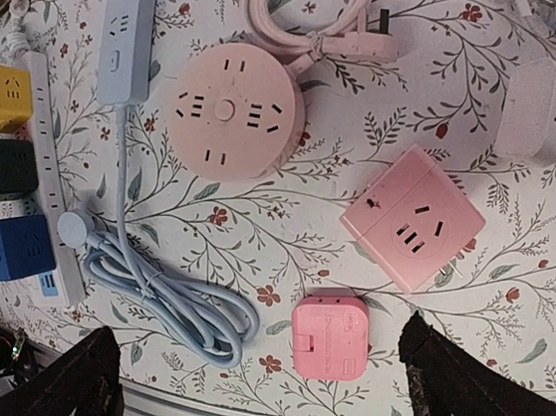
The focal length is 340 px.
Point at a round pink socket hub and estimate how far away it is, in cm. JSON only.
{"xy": [237, 106], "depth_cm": 22.8}
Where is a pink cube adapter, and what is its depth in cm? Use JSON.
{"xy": [412, 219], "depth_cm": 16.1}
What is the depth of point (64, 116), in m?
0.337
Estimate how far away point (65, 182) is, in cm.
33.6
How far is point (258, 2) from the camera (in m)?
0.244
